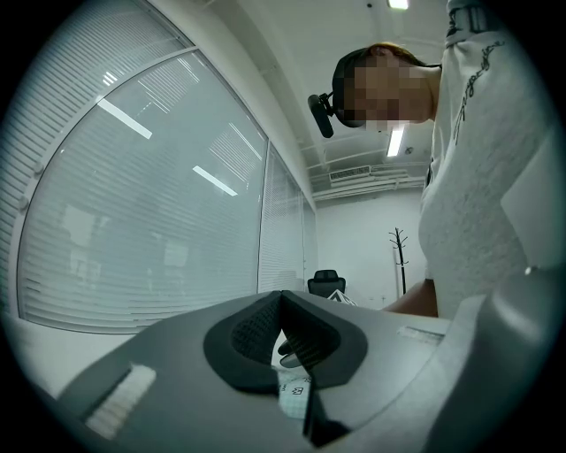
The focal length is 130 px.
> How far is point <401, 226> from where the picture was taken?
About 227.3cm
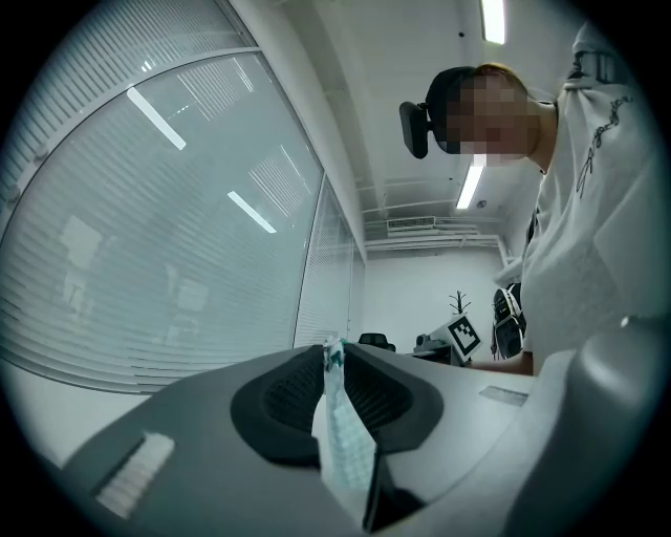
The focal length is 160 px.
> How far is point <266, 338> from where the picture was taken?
About 62.5cm
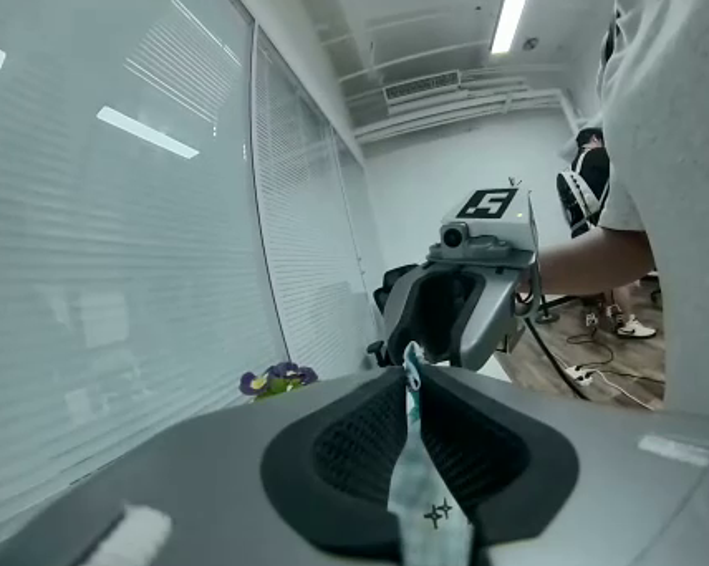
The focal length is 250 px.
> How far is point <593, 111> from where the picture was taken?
About 160.1cm
